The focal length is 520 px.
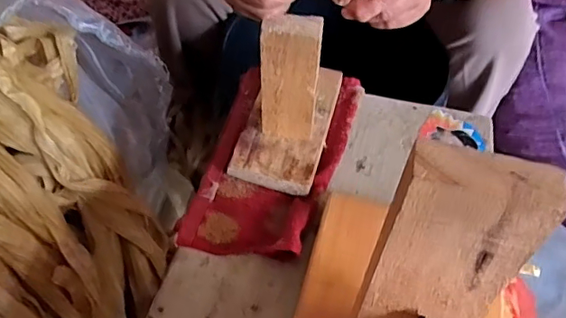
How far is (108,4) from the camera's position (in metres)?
1.00

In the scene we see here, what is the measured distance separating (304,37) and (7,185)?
315mm

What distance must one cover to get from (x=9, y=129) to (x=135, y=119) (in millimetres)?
183

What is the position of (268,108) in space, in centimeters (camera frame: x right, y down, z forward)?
(-1.2, -4.2, 43.7)

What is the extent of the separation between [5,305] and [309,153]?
0.32 m

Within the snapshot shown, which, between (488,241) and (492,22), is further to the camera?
(492,22)

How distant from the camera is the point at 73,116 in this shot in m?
0.53

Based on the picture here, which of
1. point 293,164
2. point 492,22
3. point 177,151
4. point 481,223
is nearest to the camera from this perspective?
point 481,223

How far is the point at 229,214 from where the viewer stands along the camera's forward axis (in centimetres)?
42.1

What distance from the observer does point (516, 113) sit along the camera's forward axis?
985 millimetres

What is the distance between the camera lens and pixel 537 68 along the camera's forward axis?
925 millimetres

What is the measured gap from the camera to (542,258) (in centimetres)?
95.0

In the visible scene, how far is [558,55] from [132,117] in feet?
2.40

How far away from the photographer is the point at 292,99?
0.42m

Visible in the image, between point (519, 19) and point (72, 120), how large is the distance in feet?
1.77

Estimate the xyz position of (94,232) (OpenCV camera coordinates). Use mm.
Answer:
(-199, 78, 558)

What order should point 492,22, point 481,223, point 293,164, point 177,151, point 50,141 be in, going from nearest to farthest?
point 481,223, point 293,164, point 50,141, point 492,22, point 177,151

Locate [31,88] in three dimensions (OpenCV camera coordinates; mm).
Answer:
(-246, -69, 518)

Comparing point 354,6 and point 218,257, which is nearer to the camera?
point 218,257

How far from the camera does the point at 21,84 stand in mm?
512

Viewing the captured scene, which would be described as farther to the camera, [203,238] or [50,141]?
[50,141]

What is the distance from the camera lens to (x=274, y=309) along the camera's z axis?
38.9 cm

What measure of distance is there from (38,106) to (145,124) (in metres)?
0.18
